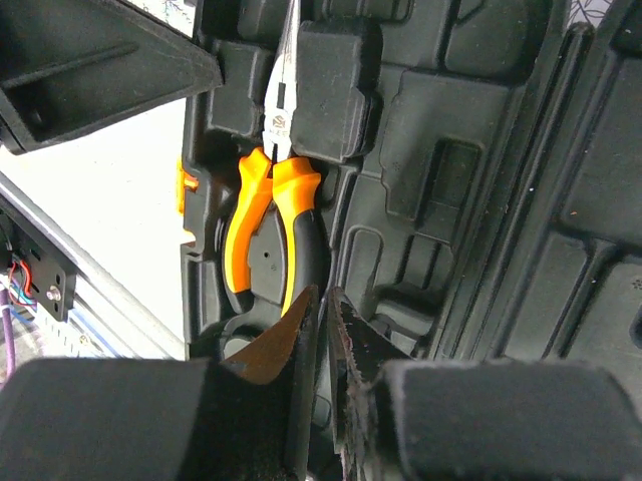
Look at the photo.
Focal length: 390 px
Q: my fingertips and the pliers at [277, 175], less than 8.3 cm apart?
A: Yes.
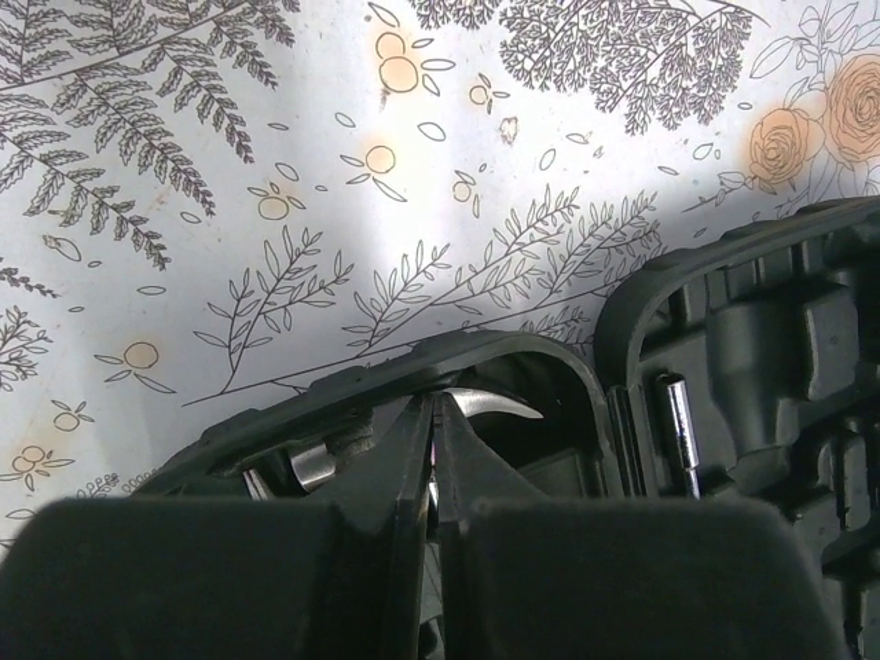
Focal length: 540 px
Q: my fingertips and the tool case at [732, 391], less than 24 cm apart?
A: Yes.
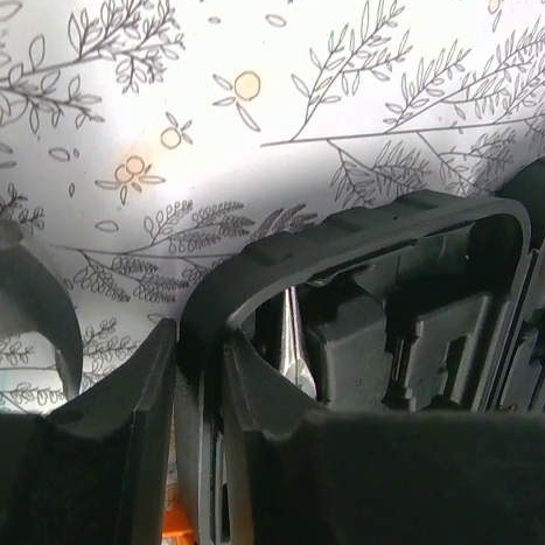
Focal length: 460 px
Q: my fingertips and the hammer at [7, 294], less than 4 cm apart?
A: No.
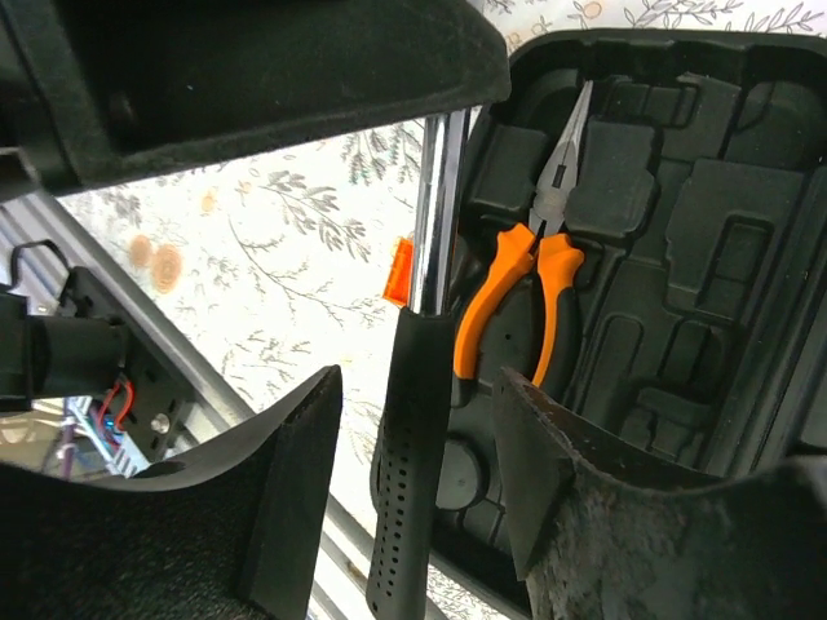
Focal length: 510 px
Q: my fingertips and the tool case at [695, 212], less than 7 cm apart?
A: No.
